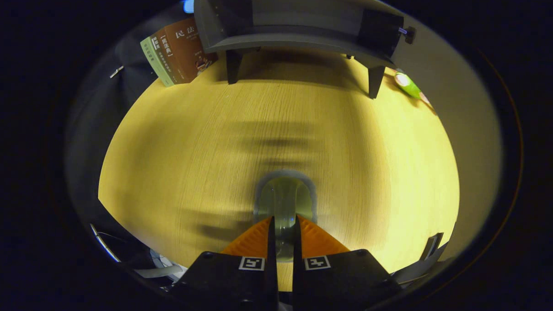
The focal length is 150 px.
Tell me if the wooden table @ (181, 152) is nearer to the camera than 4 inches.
No.

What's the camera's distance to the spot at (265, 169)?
About 8.0 inches.

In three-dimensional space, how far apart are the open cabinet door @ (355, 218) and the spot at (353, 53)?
The camera can't see the open cabinet door from here.

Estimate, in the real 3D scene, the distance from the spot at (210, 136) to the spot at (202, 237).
About 7.3 inches.

